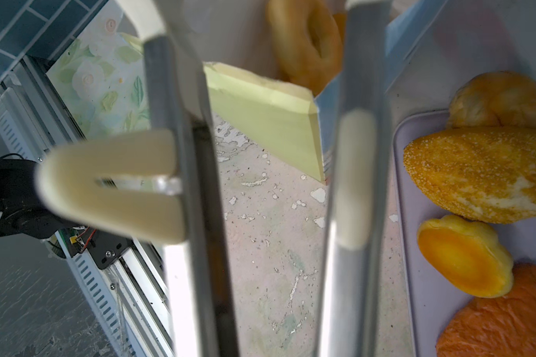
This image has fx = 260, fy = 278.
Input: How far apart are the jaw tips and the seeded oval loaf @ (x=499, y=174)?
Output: 27.9 cm
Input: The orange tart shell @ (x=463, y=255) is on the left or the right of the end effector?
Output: right
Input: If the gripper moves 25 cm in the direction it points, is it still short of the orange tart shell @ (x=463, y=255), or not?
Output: nope
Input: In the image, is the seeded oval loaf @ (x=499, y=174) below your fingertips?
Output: nope
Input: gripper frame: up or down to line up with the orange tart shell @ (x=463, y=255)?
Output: down
